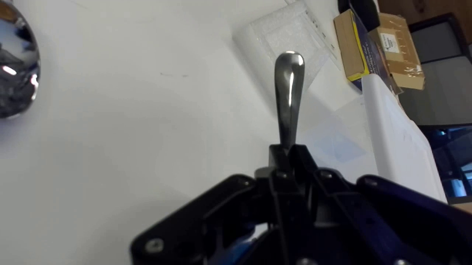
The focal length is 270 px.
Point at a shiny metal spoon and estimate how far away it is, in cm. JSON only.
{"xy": [289, 63], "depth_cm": 17.4}
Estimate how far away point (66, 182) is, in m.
0.161
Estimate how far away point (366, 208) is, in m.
0.096
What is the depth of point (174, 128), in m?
0.231
